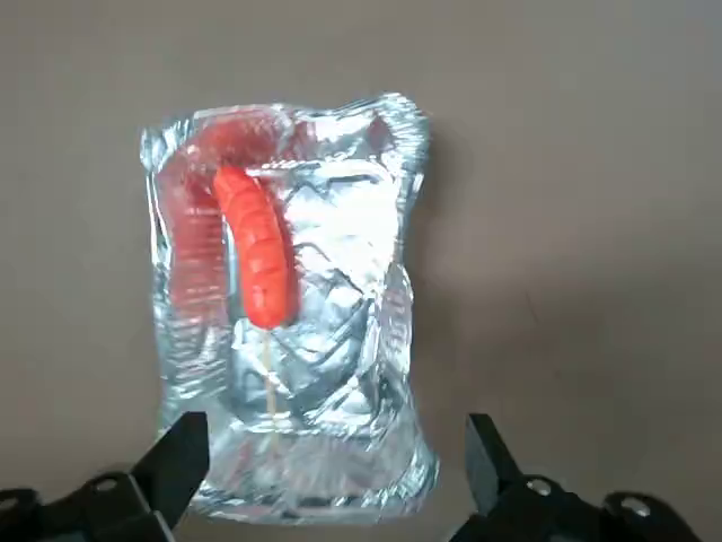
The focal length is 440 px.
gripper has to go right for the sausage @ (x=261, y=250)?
no
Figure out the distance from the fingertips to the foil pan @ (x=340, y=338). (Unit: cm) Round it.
11 cm
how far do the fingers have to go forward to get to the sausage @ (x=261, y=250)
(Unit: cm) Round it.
11 cm
